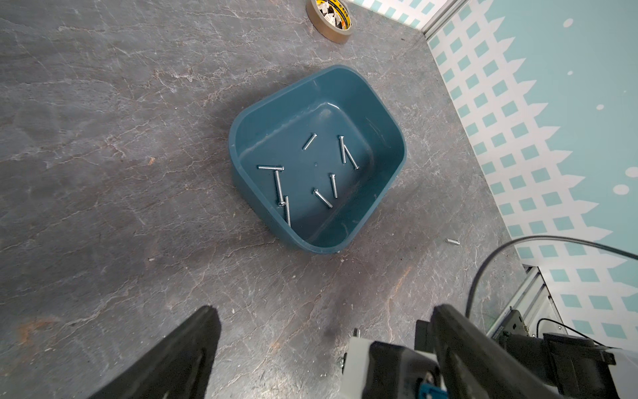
[INFO] sideways alignment to the dark teal storage box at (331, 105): Right: 16 millimeters
[INFO] forward distance from the gripper tips along the approach axis to the screw at (277, 180): 192 millimeters
[INFO] sideways alignment to the screw at (277, 180): Left: 54 millimeters
[INFO] the dark teal storage box forward distance from tips along the approach axis: 325 millimeters
[INFO] the dark teal storage box offset above or below gripper aim (wrist camera): Up: 43 millimeters
